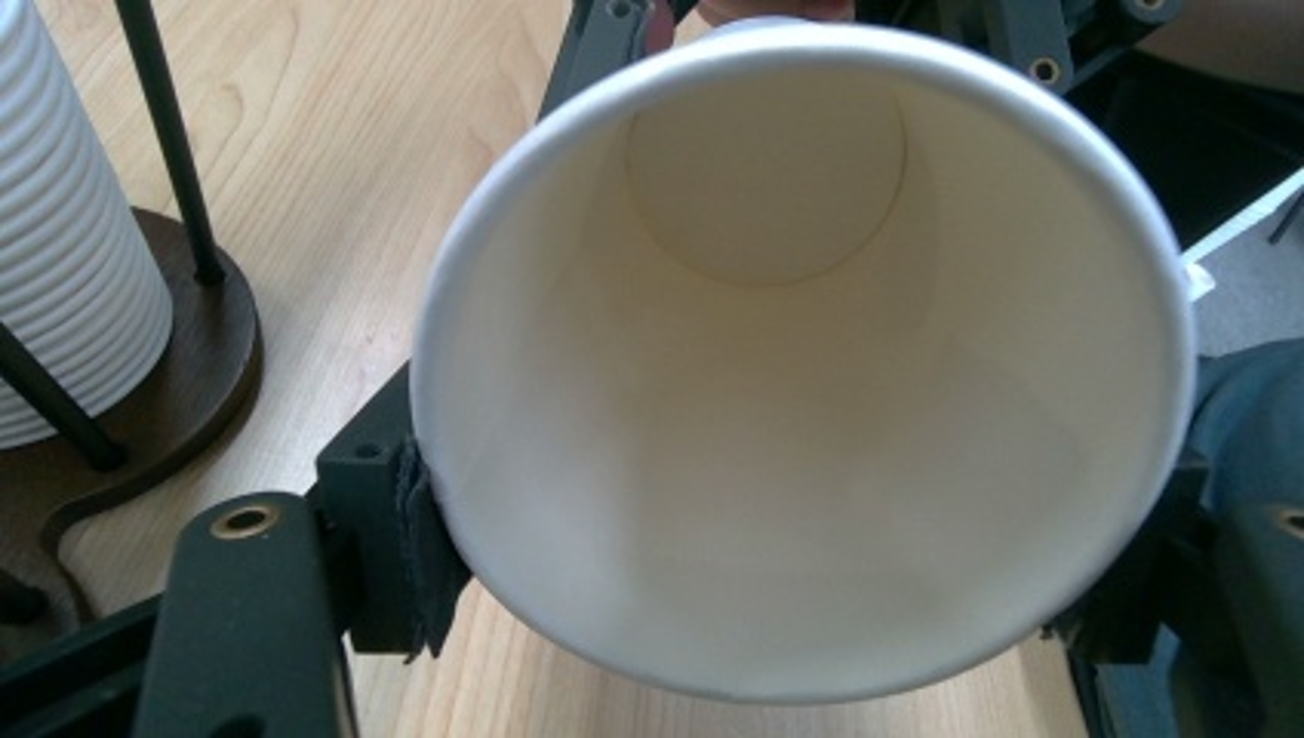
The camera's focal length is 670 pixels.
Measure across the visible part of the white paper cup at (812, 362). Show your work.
Physical span ≈ 7.4 cm
Endpoints: (413, 362), (1191, 362)
Span in the image = 1191 - 413 = 778 px
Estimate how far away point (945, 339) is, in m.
0.091
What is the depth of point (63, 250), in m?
0.144
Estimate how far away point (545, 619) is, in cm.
8.1
